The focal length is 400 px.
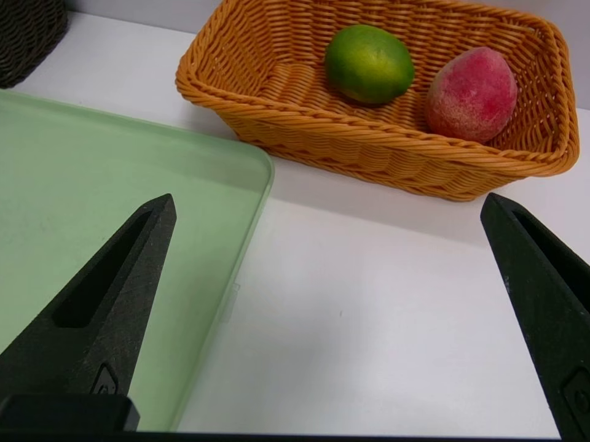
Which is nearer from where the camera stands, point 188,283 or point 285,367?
point 285,367

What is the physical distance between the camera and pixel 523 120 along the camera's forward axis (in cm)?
33.2

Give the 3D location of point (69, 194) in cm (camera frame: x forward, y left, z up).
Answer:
(33.7, 19.2, 2.3)

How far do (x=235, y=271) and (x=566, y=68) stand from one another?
0.997ft

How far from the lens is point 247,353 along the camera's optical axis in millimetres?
271

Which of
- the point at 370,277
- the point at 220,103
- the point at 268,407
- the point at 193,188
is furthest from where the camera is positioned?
the point at 193,188

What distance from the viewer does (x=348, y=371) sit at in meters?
0.266

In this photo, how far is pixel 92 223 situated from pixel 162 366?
0.445 ft

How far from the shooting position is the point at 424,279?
0.305 m

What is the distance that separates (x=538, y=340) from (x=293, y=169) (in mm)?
289

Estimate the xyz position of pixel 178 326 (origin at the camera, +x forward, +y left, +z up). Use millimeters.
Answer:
(277, 81, -74)

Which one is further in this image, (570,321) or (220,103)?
(220,103)

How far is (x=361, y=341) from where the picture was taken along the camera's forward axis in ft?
0.910

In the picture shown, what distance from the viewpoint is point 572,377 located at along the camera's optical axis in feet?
0.250

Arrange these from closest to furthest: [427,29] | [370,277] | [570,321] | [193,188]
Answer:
[570,321]
[370,277]
[193,188]
[427,29]

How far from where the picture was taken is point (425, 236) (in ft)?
1.072

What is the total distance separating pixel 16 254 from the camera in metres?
0.305

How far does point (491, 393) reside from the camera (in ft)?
0.854

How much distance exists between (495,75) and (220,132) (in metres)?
0.242

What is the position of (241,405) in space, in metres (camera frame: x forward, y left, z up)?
(0.253, 0.034, -0.118)

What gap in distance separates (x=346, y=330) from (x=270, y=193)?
0.438 feet

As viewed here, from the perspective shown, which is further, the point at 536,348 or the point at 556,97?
the point at 556,97

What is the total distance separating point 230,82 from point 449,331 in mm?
273
